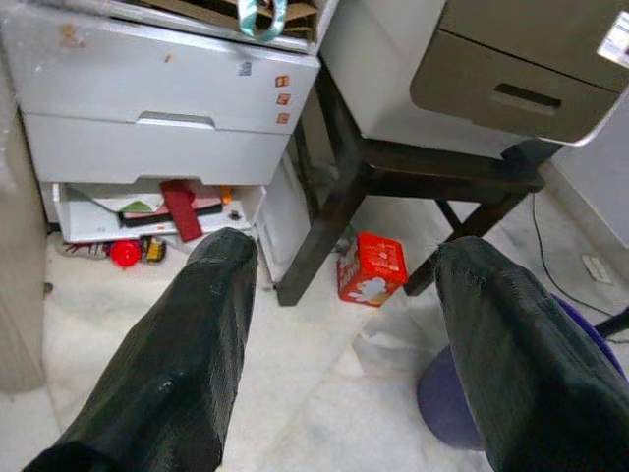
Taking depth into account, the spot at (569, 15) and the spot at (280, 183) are 58.2 cm apart.
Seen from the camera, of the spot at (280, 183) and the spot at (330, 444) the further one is the spot at (280, 183).
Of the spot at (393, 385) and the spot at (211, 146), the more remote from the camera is the spot at (393, 385).
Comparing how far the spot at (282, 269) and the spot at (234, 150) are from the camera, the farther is the spot at (282, 269).
